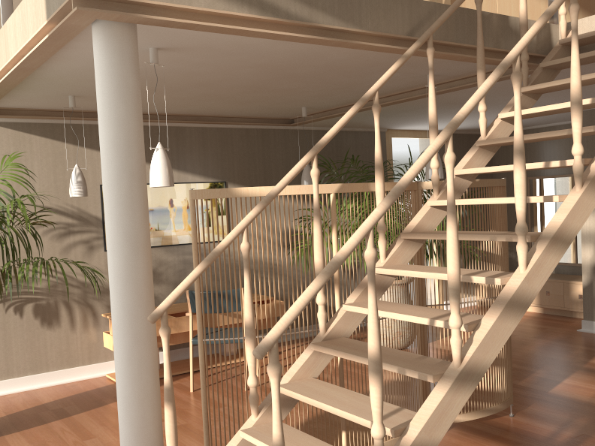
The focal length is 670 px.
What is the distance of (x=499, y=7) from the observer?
228 inches

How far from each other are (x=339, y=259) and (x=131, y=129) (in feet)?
4.39

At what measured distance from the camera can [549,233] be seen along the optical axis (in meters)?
2.92

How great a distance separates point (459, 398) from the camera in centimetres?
257

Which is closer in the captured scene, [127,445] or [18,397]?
[127,445]

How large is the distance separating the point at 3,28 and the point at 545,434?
4.19 m

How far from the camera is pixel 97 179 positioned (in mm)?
6361

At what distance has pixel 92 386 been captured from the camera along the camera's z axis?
19.7ft

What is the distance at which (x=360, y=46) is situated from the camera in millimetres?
3717

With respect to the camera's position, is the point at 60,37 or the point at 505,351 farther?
the point at 505,351

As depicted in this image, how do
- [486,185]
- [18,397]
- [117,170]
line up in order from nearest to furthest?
[117,170] < [486,185] < [18,397]

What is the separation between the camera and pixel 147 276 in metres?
3.15

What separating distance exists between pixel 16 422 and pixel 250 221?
309cm

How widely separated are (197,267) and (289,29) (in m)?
1.35

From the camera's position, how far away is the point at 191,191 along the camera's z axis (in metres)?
3.43

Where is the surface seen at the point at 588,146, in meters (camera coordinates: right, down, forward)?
(3.08, -0.81, 6.94)

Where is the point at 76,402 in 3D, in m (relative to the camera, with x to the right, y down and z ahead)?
(-1.81, 1.47, 5.50)

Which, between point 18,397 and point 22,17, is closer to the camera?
point 22,17

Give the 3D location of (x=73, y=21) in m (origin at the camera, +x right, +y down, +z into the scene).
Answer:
(-0.99, -0.89, 3.02)

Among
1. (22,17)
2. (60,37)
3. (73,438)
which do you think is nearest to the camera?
(60,37)

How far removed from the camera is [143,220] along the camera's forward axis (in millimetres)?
3137

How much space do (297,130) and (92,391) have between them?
11.6 feet

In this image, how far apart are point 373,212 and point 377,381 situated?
60 centimetres
